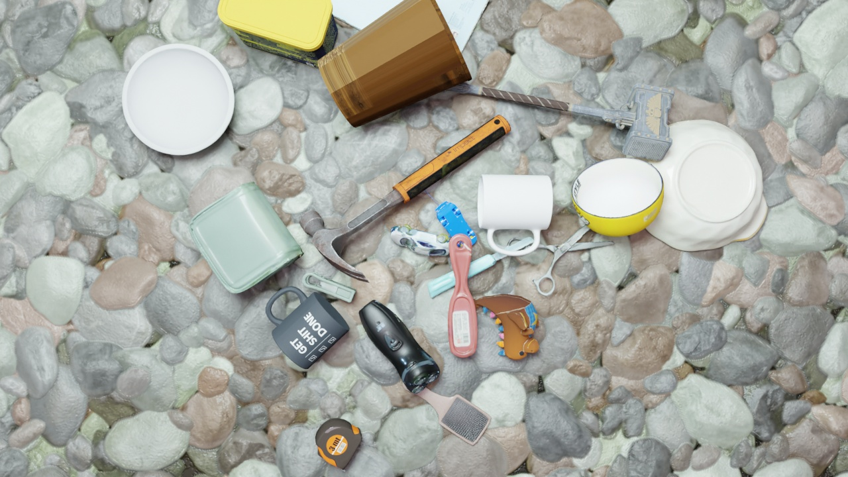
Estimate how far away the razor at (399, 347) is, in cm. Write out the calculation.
Edges: (366, 304), (428, 385)
Physical size across the view ≈ 14.0 cm
Size in pixels = √((428 - 366)² + (385 - 304)²) = 102 px
Focal length ≈ 610 px
Distance = focal length × physical size / size in pixels = 610 × 14.0 / 102 = 83.7 cm
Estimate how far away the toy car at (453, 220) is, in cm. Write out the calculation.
Edges: (443, 202), (472, 245)
Physical size across the view ≈ 7.3 cm
Size in pixels = √((472 - 443)² + (245 - 202)²) = 52 px
Distance = focal length × physical size / size in pixels = 610 × 7.3 / 52 = 85.6 cm
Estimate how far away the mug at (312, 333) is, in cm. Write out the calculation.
Edges: (275, 292), (327, 350)
Physical size across the view ≈ 10.5 cm
Size in pixels = √((327 - 275)² + (350 - 292)²) = 78 px
Distance = focal length × physical size / size in pixels = 610 × 10.5 / 78 = 82.1 cm
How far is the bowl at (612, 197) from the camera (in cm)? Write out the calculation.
Edges: (572, 197), (663, 197)
Physical size across the view ≈ 12.4 cm
Size in pixels = 663 - 572 = 91 px
Distance = focal length × physical size / size in pixels = 610 × 12.4 / 91 = 83.1 cm
